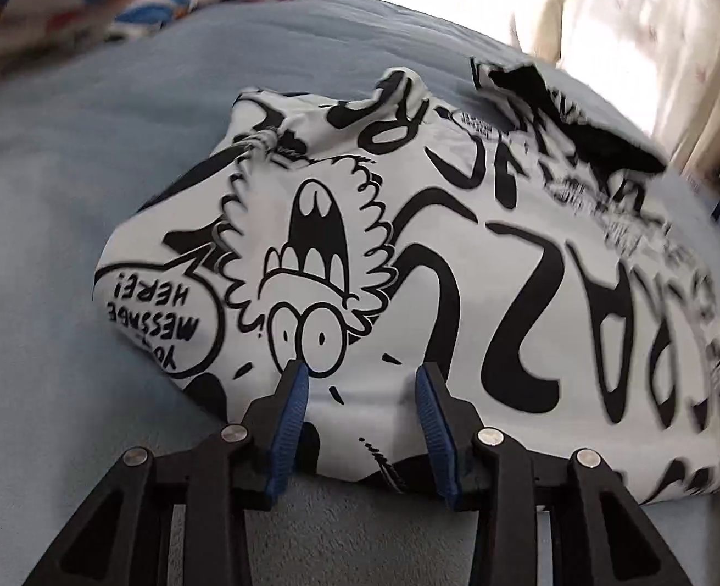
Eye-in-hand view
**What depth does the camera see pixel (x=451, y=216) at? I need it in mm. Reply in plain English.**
From the lens, pixel (x=451, y=216) is about 177 mm away.

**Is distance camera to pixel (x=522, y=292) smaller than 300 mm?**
yes

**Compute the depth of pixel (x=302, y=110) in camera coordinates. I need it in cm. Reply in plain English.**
In camera coordinates, pixel (x=302, y=110) has a depth of 19.6 cm.

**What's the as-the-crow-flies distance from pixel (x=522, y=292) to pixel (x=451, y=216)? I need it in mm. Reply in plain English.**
Straight-line distance, pixel (x=522, y=292) to pixel (x=451, y=216): 57 mm.

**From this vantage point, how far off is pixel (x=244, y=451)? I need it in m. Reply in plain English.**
The distance from the camera to pixel (x=244, y=451) is 0.072 m.

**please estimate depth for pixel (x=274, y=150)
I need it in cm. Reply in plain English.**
The depth of pixel (x=274, y=150) is 17.4 cm.

